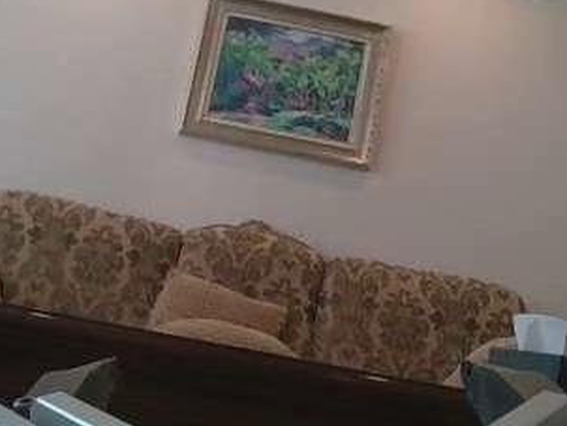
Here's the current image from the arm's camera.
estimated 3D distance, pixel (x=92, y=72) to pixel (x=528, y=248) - 192.4 centimeters
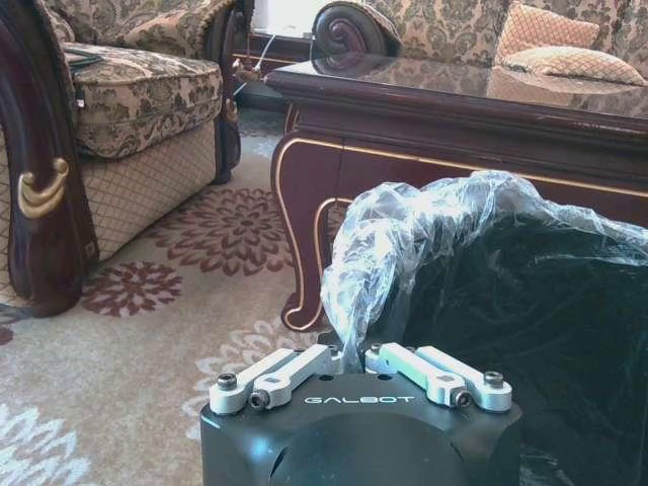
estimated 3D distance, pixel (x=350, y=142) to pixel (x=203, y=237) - 66.2 centimeters
